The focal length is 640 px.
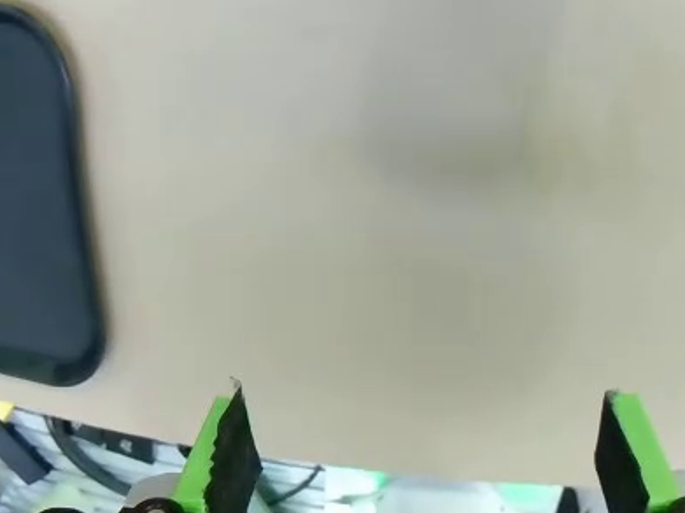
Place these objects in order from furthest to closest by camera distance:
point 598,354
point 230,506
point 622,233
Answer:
point 598,354 > point 622,233 > point 230,506

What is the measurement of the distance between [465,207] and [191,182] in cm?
15.5

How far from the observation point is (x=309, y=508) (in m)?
0.664

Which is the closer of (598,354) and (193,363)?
(598,354)

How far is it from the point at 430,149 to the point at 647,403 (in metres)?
0.222

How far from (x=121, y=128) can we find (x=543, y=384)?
0.298 meters

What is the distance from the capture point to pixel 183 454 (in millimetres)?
657

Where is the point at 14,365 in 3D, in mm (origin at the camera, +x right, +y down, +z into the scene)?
(-251, 83, 437)

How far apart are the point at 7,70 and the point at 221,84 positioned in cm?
13.9

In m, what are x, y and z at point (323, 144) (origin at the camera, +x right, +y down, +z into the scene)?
(-0.011, -0.059, 0.334)

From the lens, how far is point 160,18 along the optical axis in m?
0.317

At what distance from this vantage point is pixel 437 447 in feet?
1.358

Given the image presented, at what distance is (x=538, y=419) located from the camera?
39.1 centimetres

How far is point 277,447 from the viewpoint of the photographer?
43.7 cm

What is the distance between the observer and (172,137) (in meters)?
0.346

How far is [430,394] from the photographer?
1.298 ft

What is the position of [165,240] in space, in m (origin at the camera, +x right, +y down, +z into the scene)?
(-0.108, -0.009, 0.377)

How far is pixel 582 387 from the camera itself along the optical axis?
0.376 meters

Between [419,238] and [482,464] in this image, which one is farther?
[482,464]

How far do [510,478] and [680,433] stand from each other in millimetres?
123

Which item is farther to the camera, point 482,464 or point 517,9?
point 482,464

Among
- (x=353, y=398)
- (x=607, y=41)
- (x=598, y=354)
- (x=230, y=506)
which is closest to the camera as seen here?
(x=230, y=506)

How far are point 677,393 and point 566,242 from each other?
138mm
